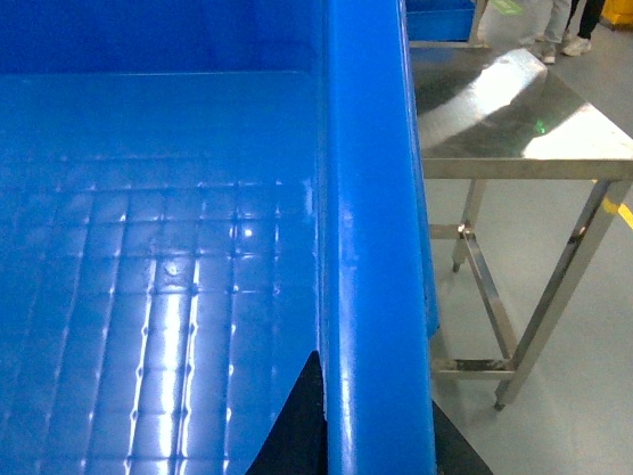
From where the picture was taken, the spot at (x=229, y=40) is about 10.6 inches away.
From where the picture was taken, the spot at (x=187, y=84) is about 11.5 inches away.
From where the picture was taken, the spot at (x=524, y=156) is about 30.5 inches away.
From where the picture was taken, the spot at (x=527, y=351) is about 44.6 inches away.
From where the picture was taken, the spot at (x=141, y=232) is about 10.1 inches away.
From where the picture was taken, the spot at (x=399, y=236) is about 3.1 inches away.
